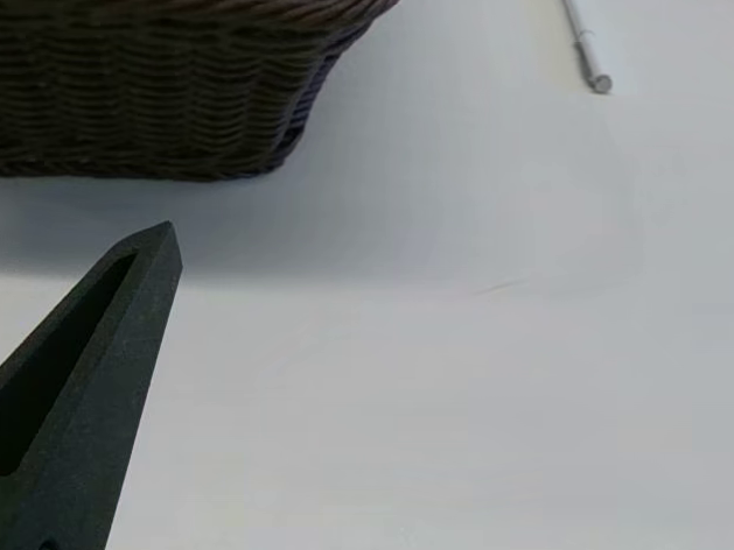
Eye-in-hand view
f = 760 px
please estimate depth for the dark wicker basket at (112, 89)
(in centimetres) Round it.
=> 28
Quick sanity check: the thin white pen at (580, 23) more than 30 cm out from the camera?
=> yep
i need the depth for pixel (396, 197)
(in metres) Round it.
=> 0.33
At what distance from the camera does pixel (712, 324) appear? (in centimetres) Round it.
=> 30
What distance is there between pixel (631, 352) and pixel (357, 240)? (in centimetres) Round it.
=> 12
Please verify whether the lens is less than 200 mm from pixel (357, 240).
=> nope
